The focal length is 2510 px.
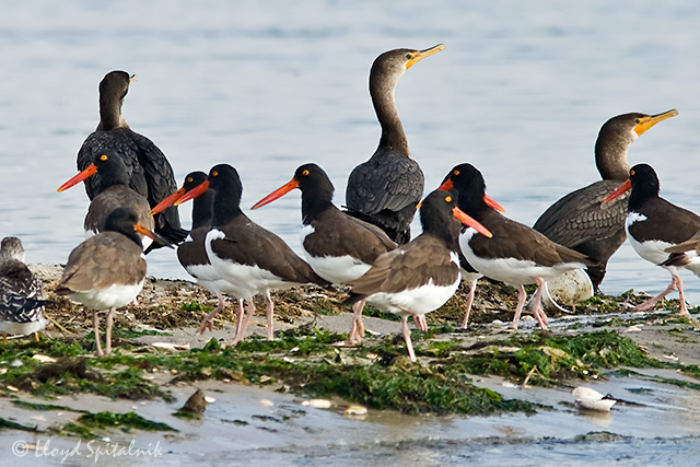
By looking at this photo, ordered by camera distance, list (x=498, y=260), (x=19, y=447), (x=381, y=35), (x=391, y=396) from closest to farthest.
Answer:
1. (x=19, y=447)
2. (x=391, y=396)
3. (x=498, y=260)
4. (x=381, y=35)

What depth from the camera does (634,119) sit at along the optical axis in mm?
28062

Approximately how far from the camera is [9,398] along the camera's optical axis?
12539mm

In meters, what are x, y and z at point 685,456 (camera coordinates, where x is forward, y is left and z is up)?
(12.84, -1.71, -1.14)

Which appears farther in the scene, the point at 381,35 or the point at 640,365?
the point at 381,35

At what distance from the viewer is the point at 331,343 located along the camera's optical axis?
1686cm

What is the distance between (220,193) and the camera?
19141 mm

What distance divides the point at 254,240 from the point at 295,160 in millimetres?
17502

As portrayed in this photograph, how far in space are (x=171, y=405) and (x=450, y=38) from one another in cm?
4492

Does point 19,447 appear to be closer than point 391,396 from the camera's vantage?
Yes

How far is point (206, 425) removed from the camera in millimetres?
12469

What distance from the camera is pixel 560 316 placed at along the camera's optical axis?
22.7m

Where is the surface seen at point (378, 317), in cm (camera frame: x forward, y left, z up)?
(2180, -25, -73)

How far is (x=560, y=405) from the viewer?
14320 mm

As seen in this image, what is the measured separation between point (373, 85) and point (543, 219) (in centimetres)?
673

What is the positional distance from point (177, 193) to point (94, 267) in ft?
20.0

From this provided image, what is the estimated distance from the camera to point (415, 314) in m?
16.0

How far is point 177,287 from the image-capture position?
2314cm

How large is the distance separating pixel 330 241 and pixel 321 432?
553 cm

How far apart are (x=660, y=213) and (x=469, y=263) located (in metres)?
2.84

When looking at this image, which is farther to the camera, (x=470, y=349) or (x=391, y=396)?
(x=470, y=349)

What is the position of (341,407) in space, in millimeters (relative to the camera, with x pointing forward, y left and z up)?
(13422, 44, -930)

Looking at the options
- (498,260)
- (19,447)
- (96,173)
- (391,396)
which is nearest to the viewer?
(19,447)
